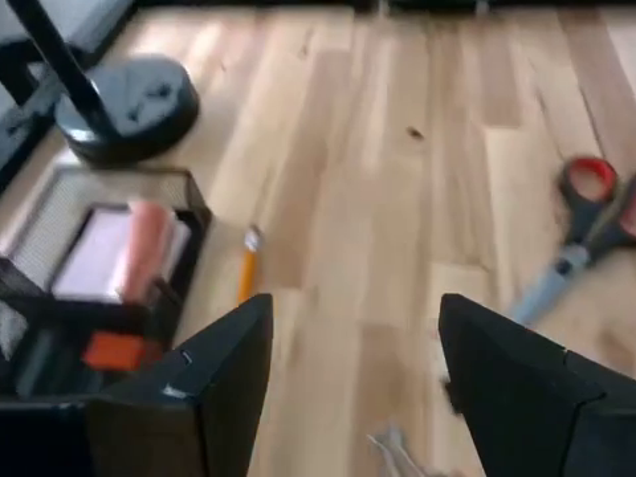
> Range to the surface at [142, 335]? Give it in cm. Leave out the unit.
26.6
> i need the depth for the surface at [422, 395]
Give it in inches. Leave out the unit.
9.8
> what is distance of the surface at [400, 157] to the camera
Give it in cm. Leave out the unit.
35.8
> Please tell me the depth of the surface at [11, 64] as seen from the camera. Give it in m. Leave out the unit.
0.449
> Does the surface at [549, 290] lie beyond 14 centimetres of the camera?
yes
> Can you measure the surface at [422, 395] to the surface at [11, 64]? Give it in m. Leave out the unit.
0.509
